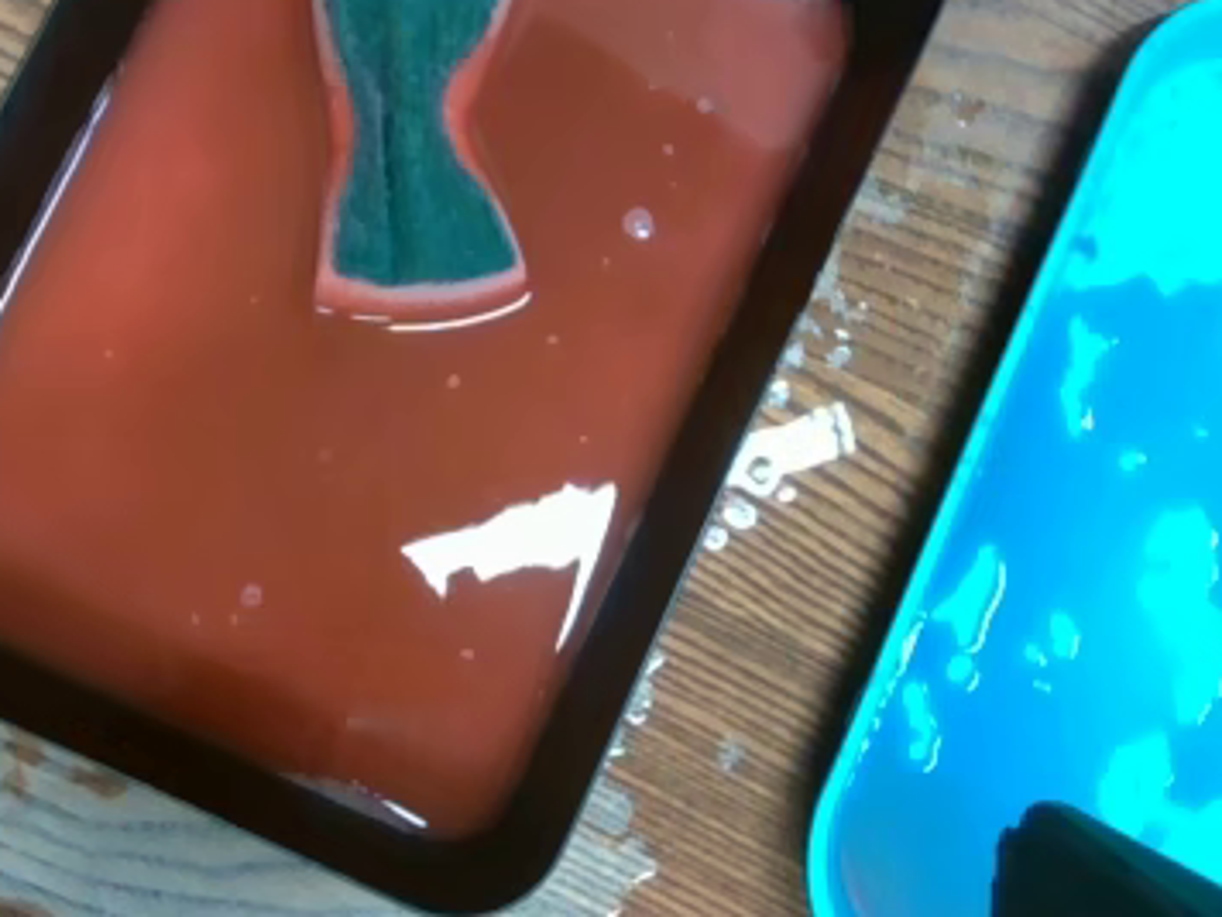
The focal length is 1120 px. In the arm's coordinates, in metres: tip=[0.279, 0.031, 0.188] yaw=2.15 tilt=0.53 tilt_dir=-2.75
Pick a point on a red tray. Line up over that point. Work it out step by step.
Red tray: at (152, 492)
Going straight down, the gripper lands at: (369, 639)
Offset right in the image: about -0.055 m
Offset up in the image: about 0.036 m
Image right, in the arm's axes = (cos(yaw), sin(yaw)) = (cos(2.15), sin(2.15)) = (-0.547, 0.837)
Image up, in the arm's axes = (-sin(yaw), cos(yaw)) = (-0.837, -0.547)
Move = offset right * image right + offset up * image up = -0.055 * (-0.547, 0.837) + 0.036 * (-0.837, -0.547) = (0.000, -0.066) m
Target = tip + move = (0.279, 0.031) + (0.000, -0.066) = (0.279, -0.035) m
Distance to move = sqrt(0.000^2 + (-0.066)^2) = 0.066 m
Already lined up (within 0.02 m)? 0.066 >= 0.02, so no
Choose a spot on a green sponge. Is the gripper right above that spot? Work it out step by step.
Green sponge: at (413, 121)
Going straight down, the gripper lands at: (369, 639)
Offset right in the image: about 0.007 m
Offset up in the image: about 0.124 m
Image right, in the arm's axes = (cos(yaw), sin(yaw)) = (cos(2.15), sin(2.15)) = (-0.547, 0.837)
Image up, in the arm's axes = (-sin(yaw), cos(yaw)) = (-0.837, -0.547)
Move = offset right * image right + offset up * image up = 0.007 * (-0.547, 0.837) + 0.124 * (-0.837, -0.547) = (-0.108, -0.062) m
Target = tip + move = (0.279, 0.031) + (-0.108, -0.062) = (0.171, -0.031) m
Distance to move = sqrt((-0.108)^2 + (-0.062)^2) = 0.125 m
Lined up (within 0.02 m)? 0.125 >= 0.02, so no
